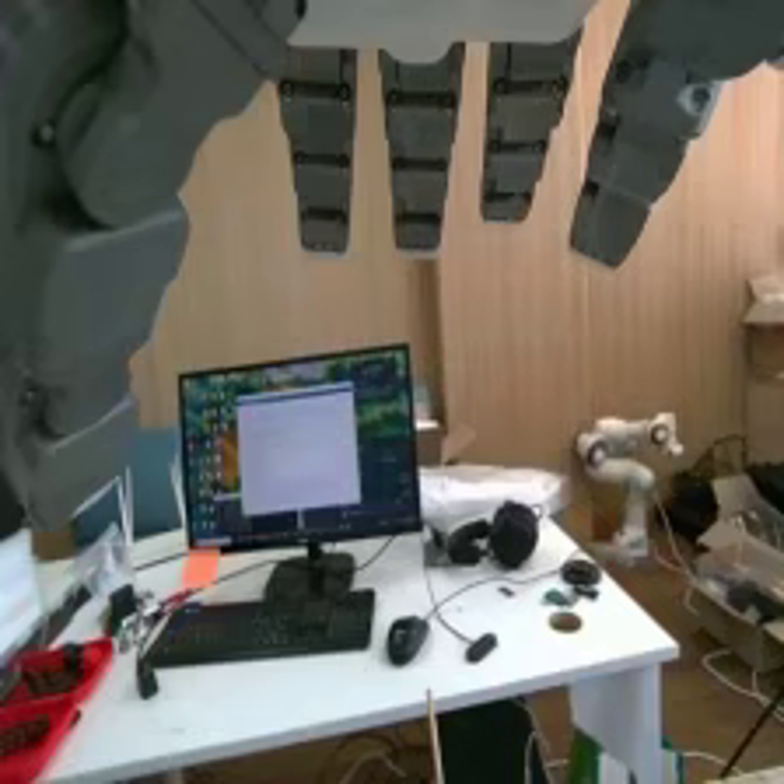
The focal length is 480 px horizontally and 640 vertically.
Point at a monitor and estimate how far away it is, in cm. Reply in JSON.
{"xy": [302, 446], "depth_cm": 108.7}
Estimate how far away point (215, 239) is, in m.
2.624
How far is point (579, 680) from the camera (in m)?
0.776
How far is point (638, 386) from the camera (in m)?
2.784
